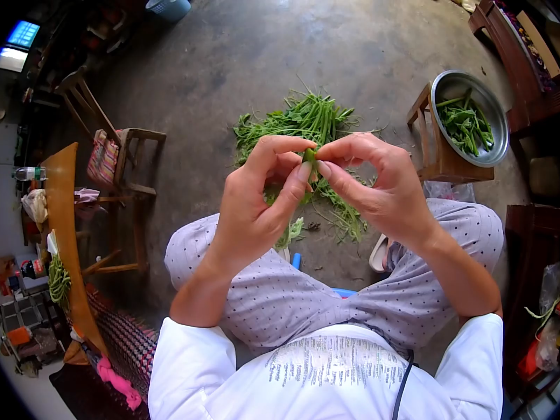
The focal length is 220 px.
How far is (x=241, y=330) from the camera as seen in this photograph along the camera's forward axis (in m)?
0.369

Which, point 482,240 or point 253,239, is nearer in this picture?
point 253,239

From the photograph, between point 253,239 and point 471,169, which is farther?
point 471,169

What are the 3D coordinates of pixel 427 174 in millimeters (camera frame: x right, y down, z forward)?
(445, -108, 534)

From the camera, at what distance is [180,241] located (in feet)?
1.096

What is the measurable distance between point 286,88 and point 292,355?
2.920 feet

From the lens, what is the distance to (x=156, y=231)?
105.9cm

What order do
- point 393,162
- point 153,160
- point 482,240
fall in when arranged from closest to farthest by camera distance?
point 393,162, point 482,240, point 153,160

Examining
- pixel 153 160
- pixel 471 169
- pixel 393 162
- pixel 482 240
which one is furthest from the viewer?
pixel 153 160

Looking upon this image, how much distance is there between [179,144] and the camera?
0.966 m

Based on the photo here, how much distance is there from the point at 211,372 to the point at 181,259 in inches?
7.24

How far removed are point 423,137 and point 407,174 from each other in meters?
0.555

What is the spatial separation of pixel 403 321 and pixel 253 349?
1.108ft

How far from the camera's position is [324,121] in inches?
27.69

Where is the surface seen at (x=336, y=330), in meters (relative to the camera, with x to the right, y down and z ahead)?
(0.109, 0.239, 0.370)

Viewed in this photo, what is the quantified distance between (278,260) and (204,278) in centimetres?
28.3

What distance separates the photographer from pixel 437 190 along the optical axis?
0.611 meters

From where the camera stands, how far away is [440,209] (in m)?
0.406

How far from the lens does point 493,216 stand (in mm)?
215

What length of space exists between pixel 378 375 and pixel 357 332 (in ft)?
0.623

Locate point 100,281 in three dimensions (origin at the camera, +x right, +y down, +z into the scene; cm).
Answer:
(-130.9, 50.9, 108.9)

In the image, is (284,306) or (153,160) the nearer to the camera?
(284,306)

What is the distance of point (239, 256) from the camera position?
18.8 cm
